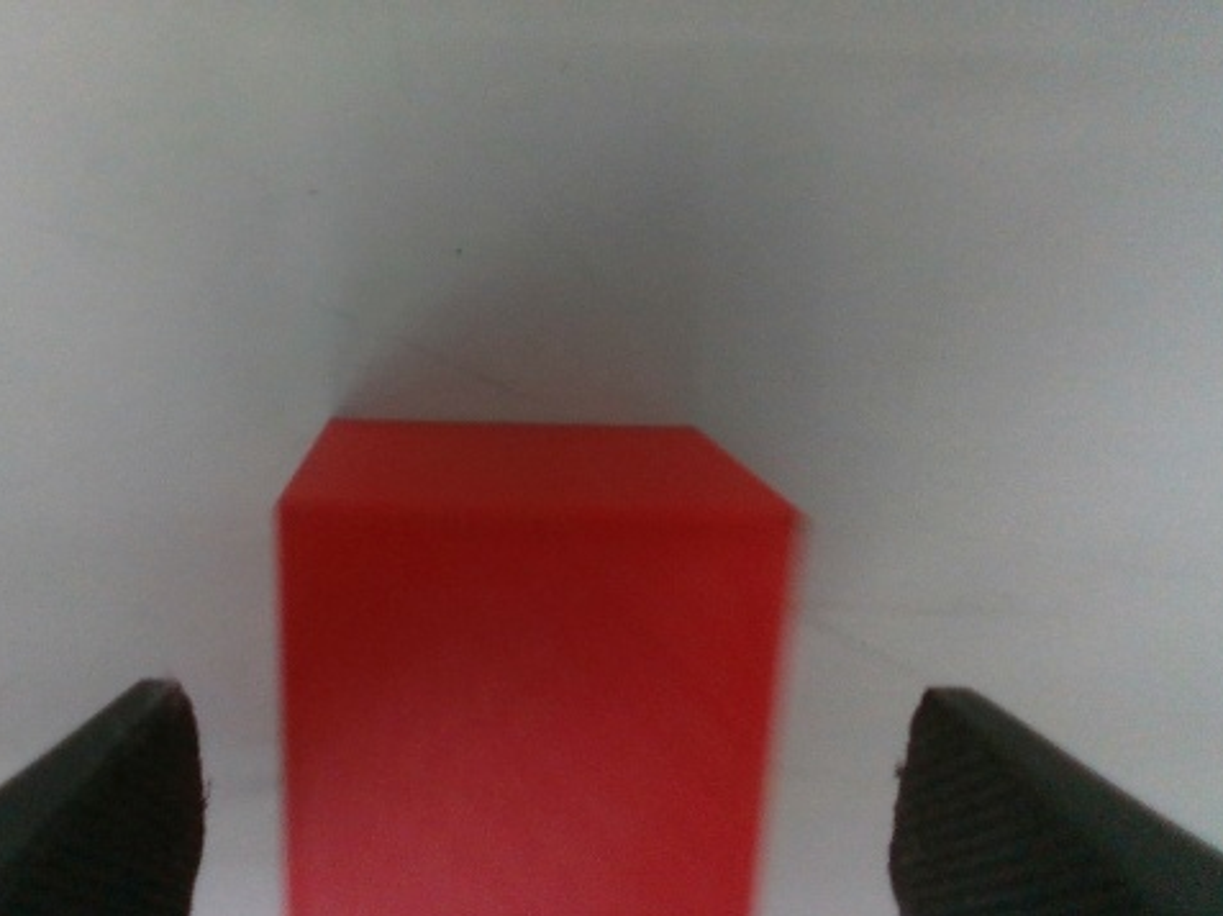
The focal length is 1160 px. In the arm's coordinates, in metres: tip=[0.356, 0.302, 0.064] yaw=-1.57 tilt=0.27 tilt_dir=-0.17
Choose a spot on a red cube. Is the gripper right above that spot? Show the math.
Red cube: at (534, 653)
Going straight down, the gripper lands at: (536, 780)
Error right in the picture ≈ -0.001 m
Error up in the picture ≈ 0.016 m
Picture right, in the arm's axes = (cos(yaw), sin(yaw)) = (cos(-1.57), sin(-1.57)) = (0.001, -1.000)
Picture up, in the arm's axes = (-sin(yaw), cos(yaw)) = (1.000, 0.001)
Move = error right * picture right + error up * picture up = -0.001 * (0.001, -1.000) + 0.016 * (1.000, 0.001) = (0.016, 0.001) m
Target = tip + move = (0.356, 0.302) + (0.016, 0.001) = (0.372, 0.303) m
Length of the move = sqrt(0.016^2 + 0.001^2) = 0.016 m
Lined up (within 0.02 m)? 0.016 < 0.02, so yes
